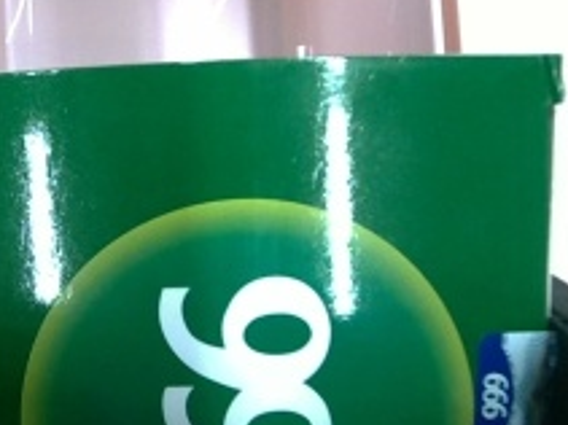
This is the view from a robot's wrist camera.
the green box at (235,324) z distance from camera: 7 cm.
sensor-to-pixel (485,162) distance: 8 cm.
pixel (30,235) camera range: 7 cm.
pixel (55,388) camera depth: 7 cm.
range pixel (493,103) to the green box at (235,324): 4 cm.
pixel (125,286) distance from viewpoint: 7 cm.
